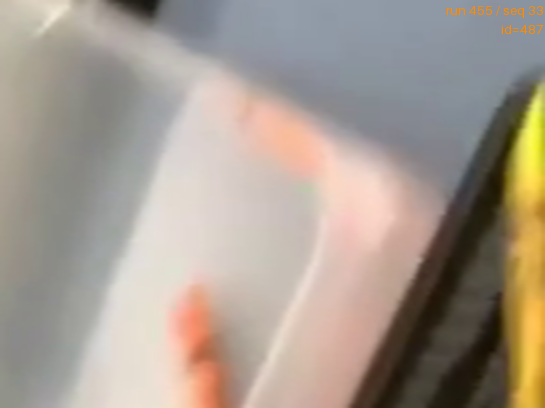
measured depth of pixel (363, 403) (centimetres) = 16.5
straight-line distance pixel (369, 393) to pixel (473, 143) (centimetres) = 7.7
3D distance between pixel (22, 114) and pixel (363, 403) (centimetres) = 13.6
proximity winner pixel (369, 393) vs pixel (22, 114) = pixel (369, 393)
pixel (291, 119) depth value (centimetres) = 25.2
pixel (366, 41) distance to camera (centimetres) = 23.8
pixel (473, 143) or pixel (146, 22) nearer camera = pixel (473, 143)
